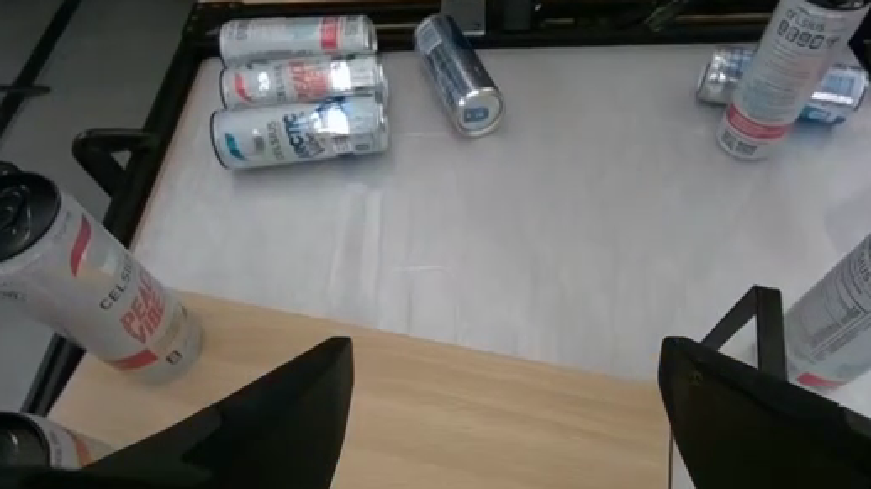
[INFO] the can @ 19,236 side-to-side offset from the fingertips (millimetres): left: 211
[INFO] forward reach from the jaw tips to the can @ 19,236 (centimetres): 14.2
